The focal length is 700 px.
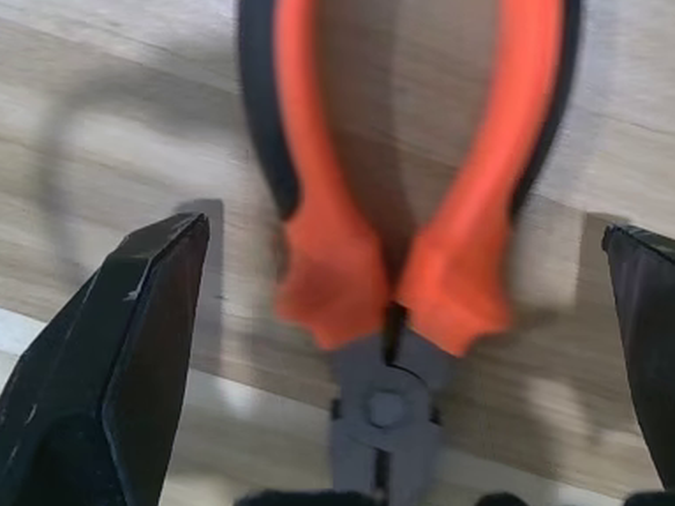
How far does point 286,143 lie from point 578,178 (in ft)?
0.185

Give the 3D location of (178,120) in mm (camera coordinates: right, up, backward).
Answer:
(-31, 26, -134)

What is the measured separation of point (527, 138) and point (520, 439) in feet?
0.212

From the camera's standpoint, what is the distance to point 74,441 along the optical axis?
3.13 inches

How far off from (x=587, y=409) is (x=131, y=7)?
120 millimetres

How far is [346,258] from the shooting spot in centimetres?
12.4

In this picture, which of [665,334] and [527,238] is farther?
[527,238]

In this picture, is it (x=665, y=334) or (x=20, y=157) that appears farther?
(x=20, y=157)

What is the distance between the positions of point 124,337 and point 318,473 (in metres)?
0.075

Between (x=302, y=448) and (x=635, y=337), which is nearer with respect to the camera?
(x=635, y=337)

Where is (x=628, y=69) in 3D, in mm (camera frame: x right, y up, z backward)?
(54, 34, -126)

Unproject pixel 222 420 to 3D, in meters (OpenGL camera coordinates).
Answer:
(-0.024, -0.035, -0.149)

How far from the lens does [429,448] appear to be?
5.38 inches

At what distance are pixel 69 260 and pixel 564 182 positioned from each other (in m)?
0.099

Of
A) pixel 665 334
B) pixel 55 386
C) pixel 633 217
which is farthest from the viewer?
pixel 633 217

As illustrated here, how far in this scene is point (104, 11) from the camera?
0.425 feet

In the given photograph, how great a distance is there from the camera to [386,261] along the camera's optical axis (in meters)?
0.138

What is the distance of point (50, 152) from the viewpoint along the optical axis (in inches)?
5.39

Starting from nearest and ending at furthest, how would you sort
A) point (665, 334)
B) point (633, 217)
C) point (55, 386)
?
point (55, 386) < point (665, 334) < point (633, 217)

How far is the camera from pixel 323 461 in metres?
0.150

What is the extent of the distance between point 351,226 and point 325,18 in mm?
40

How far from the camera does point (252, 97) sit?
119 millimetres

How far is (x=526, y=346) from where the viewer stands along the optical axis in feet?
0.461
